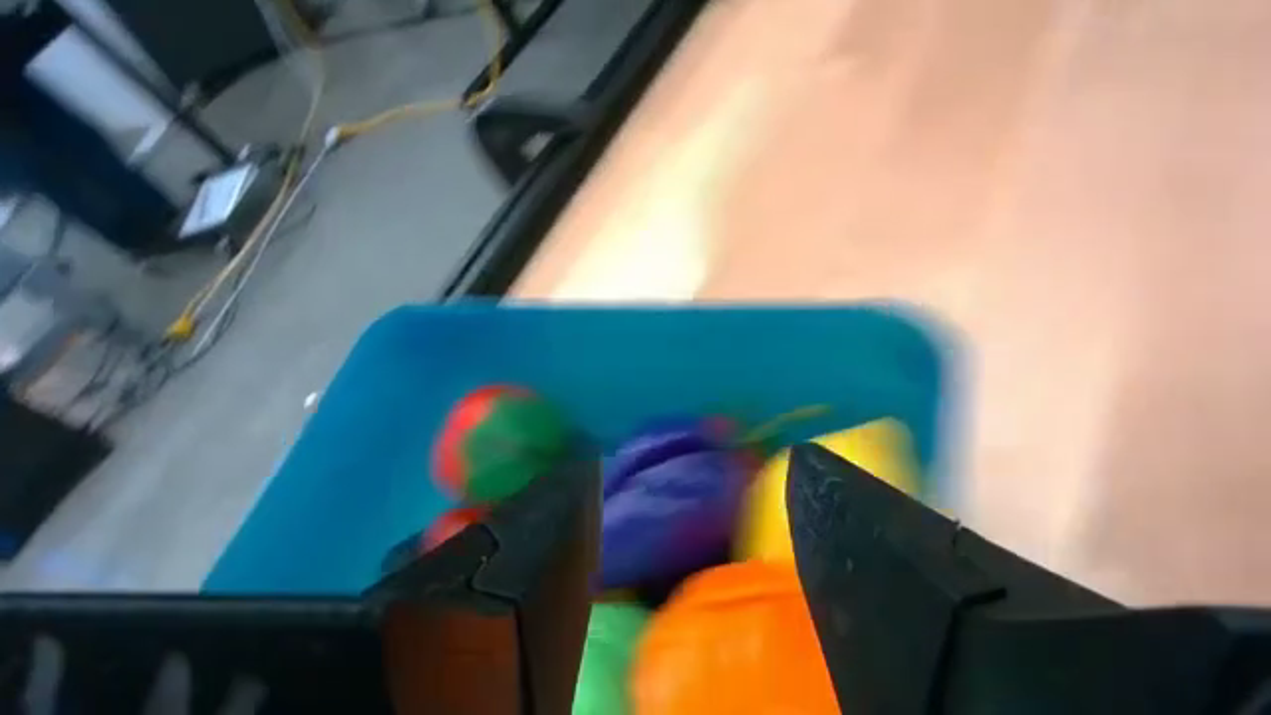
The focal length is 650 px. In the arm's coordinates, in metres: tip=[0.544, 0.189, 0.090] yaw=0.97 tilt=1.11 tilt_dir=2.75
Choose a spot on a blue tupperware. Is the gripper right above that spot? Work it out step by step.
Blue tupperware: pixel (628, 364)
Spot straight below the gripper: (749, 548)
Error right in the picture ≈ -0.032 m
Error up in the picture ≈ 0.066 m
Picture right, in the arm's axes = (cos(yaw), sin(yaw)) = (cos(0.97), sin(0.97)) = (0.565, 0.825)
Picture up, in the arm's axes = (-sin(yaw), cos(yaw)) = (-0.825, 0.565)
Move = error right * picture right + error up * picture up = -0.032 * (0.565, 0.825) + 0.066 * (-0.825, 0.565) = (-0.073, 0.011) m
Target = tip + move = (0.544, 0.189) + (-0.073, 0.011) = (0.471, 0.200) m
Distance to move = sqrt((-0.073)^2 + 0.011^2) = 0.074 m
Lined up (within 0.02 m)? 0.074 >= 0.02, so no
